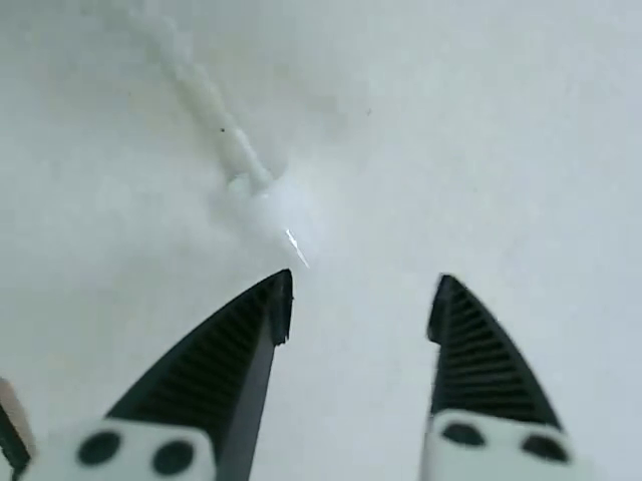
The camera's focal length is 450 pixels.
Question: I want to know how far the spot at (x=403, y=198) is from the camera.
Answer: 18.0 cm

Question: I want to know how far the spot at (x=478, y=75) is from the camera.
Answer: 16.8 cm

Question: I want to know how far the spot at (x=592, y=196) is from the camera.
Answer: 18.9 cm

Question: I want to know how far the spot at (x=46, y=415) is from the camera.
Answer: 19.3 cm

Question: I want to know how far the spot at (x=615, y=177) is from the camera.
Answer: 18.7 cm

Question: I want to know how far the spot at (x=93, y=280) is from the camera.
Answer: 17.6 cm

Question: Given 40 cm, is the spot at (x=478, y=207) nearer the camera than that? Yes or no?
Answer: Yes

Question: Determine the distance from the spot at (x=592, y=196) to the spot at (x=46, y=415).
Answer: 24.8 cm

